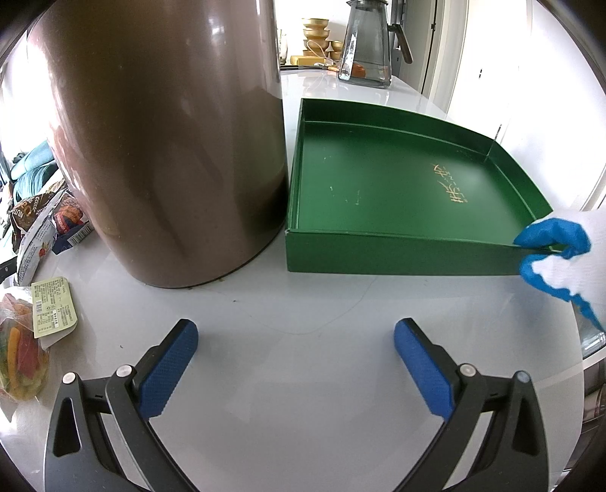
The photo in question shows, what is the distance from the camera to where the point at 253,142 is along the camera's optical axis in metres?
0.10

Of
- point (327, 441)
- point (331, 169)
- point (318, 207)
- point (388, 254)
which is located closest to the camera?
point (327, 441)

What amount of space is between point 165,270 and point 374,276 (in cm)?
12.2

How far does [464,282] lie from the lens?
0.13m

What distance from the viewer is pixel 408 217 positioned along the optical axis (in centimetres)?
16.2

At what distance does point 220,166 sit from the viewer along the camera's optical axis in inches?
3.58

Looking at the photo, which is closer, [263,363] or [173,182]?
[173,182]

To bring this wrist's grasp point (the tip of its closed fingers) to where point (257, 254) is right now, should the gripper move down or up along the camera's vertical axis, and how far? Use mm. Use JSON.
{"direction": "up", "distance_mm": 35}

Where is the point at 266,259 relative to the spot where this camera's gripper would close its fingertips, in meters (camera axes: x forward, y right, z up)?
(0.011, -0.019, 0.032)

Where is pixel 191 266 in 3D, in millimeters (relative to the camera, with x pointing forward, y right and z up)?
(118, -58, -8)

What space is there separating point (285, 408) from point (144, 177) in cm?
11.8

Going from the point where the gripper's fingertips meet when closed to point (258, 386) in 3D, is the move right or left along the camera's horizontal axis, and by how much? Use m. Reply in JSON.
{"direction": "left", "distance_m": 0.019}

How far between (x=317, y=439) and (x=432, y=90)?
2524 mm

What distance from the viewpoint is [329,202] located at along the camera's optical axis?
17.1cm

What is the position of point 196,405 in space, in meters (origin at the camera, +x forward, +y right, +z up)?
(0.089, -0.050, -0.076)

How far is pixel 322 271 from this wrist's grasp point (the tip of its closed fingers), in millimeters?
29

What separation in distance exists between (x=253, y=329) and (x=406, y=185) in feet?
0.56

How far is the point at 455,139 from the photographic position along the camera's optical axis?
239 mm

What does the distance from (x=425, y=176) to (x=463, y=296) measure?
0.416ft

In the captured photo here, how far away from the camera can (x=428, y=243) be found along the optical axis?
0.11m

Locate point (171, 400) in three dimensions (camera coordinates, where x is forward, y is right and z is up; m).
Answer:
(0.089, -0.064, -0.076)

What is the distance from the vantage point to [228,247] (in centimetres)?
12.3

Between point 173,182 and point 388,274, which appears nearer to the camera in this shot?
point 173,182

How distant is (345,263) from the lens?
12.8 centimetres

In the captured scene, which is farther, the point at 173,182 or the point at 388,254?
the point at 388,254

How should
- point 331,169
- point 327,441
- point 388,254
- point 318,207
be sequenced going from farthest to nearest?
point 331,169, point 318,207, point 388,254, point 327,441

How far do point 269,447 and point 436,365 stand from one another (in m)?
0.08
